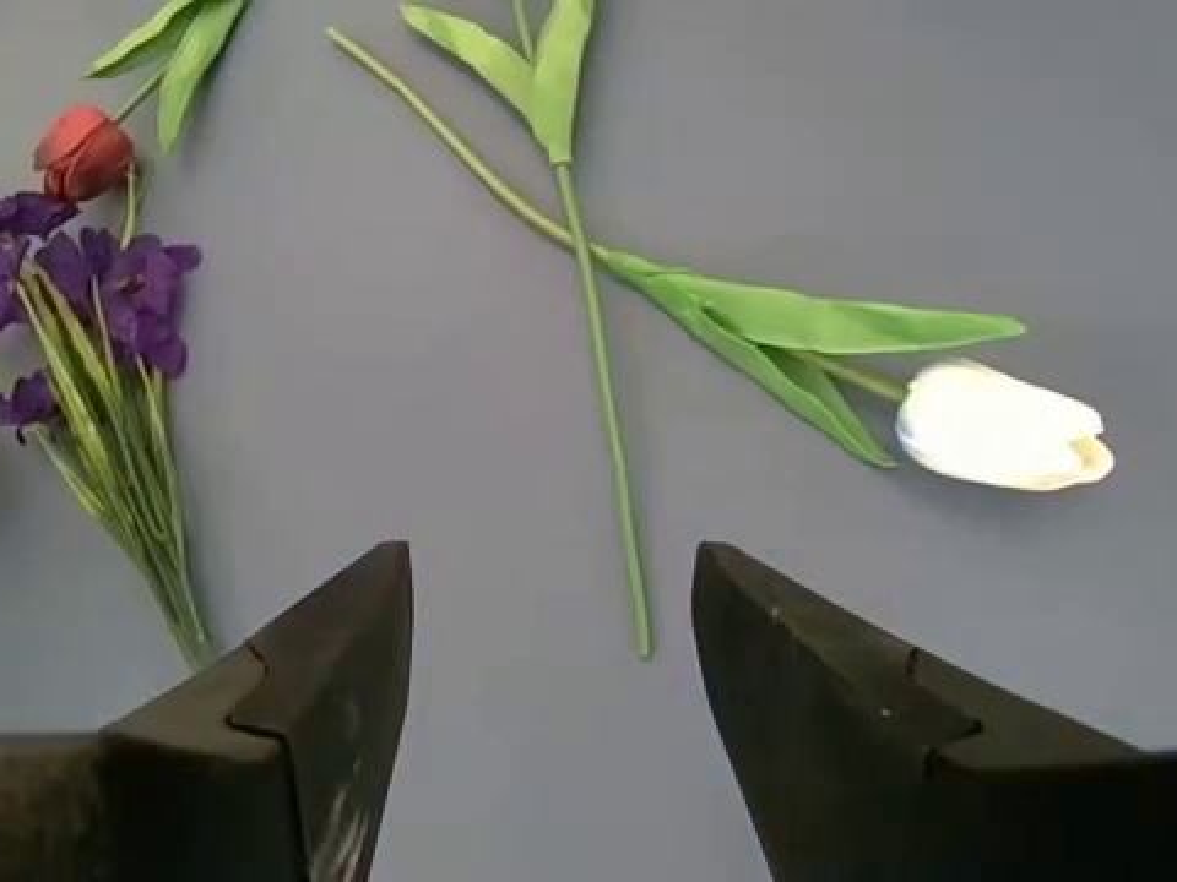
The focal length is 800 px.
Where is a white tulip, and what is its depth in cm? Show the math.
Location: (1004, 425)
Opposite edges: (988, 485), (1026, 384)
Size in pixels = √((1026 − 988)² + (485 − 384)²) = 108 px
True size ≈ 2.6 cm
Distance from the camera = focal length × true size / size in pixels = 800 × 2.6 / 108 = 19.3 cm
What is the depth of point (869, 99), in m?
0.26
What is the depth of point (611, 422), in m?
0.26
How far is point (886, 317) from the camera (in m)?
0.21
